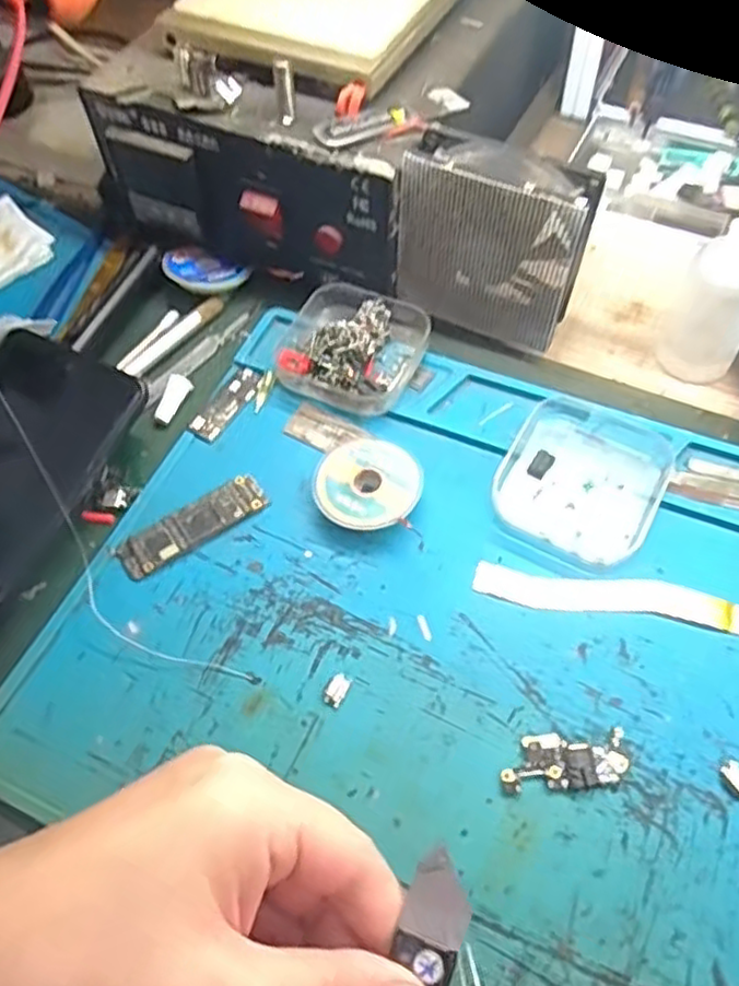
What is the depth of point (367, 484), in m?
0.306
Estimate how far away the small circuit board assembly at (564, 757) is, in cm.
25.4
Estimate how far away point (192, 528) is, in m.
0.306
